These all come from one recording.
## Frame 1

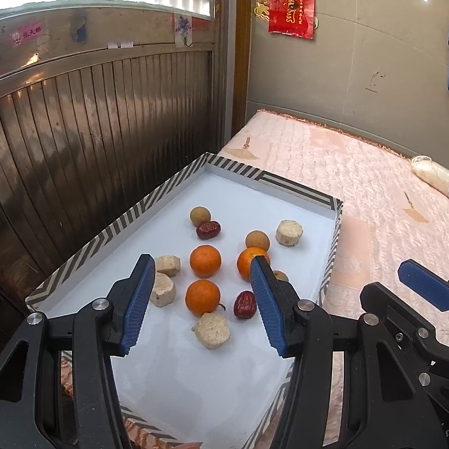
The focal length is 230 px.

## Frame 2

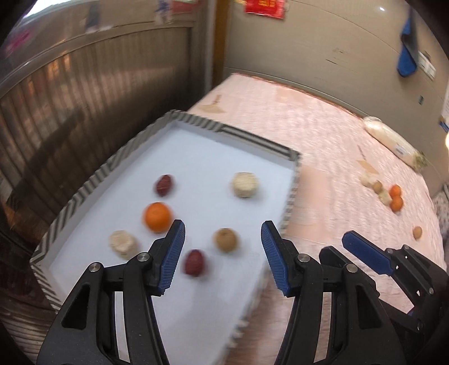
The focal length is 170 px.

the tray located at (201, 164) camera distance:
9.7 in
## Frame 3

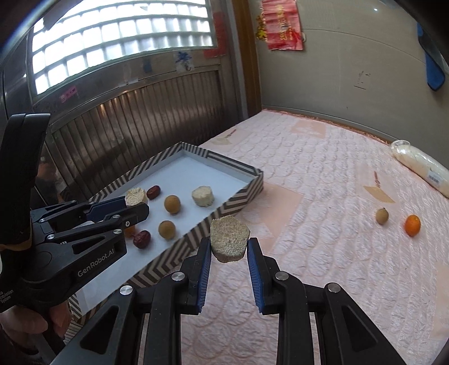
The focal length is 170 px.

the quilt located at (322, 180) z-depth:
10.7 in
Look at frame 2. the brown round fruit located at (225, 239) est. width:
0.9 in
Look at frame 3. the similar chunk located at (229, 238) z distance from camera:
4.6 in
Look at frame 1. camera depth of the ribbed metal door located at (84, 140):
12.1 in
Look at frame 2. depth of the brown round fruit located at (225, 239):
6.2 in
